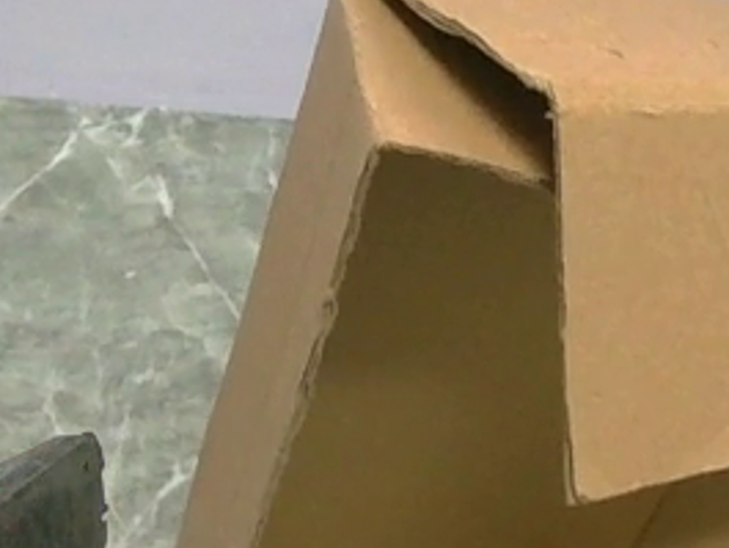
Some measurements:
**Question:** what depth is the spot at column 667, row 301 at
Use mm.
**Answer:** 170 millimeters.

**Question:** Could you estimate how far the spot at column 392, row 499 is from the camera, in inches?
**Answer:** 12.7 inches.

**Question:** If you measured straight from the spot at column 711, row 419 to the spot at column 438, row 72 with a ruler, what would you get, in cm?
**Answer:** 6.8 centimeters.

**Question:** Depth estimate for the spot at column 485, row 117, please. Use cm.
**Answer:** 17.9 centimeters.

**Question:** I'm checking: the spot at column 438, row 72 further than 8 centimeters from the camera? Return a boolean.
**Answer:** True

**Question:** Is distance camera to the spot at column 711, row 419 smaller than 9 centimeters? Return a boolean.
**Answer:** False

